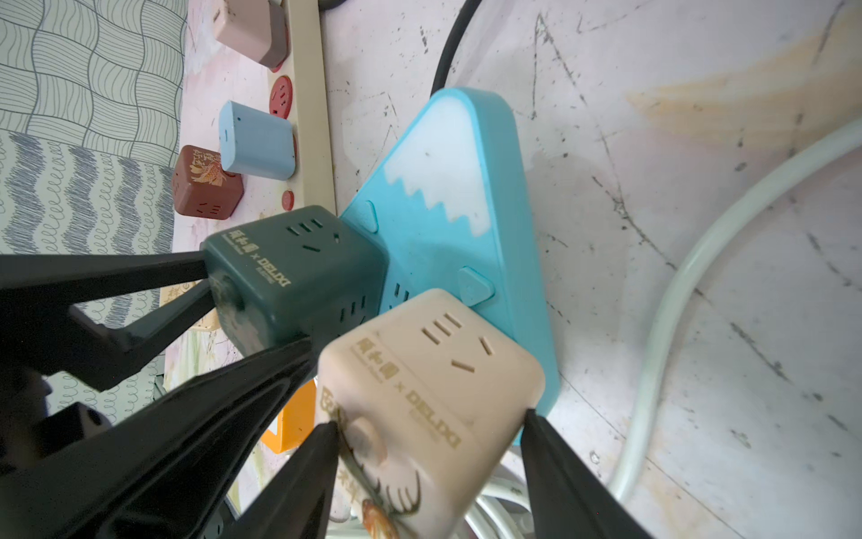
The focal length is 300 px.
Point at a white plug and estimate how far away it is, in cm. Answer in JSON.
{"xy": [429, 386], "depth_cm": 8.5}
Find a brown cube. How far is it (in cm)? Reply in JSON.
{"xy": [208, 189], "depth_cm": 34.2}
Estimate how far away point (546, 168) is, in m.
0.149
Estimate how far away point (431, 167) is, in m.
0.119
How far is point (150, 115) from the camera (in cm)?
55.7
